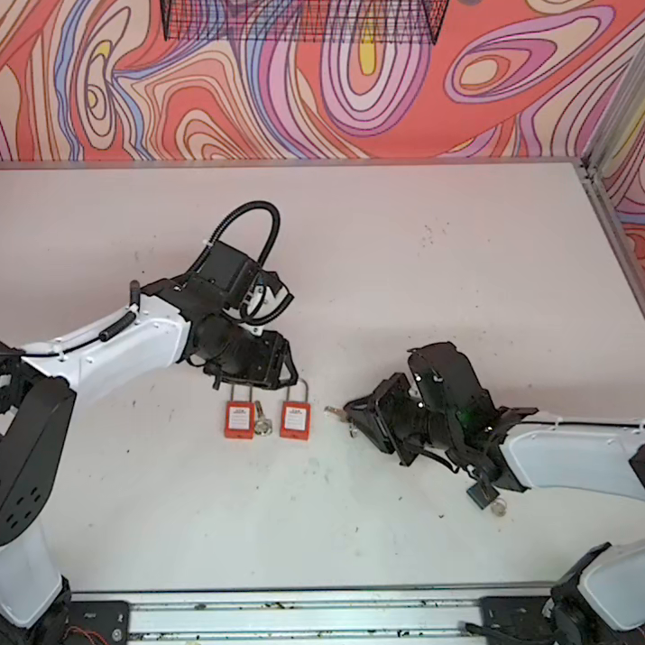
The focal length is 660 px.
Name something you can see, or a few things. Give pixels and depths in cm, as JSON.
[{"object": "small black padlock", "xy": [483, 493], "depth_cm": 85.0}]
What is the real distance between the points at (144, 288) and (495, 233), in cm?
70.9
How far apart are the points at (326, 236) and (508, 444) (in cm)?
54.2
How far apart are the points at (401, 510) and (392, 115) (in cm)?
68.0
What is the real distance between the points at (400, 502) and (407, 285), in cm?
34.2
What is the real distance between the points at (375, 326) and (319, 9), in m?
0.505
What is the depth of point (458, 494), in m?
0.850
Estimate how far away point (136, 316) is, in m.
0.604
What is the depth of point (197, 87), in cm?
115.3
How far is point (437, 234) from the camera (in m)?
1.138
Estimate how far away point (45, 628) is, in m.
0.643
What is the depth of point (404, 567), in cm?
80.9
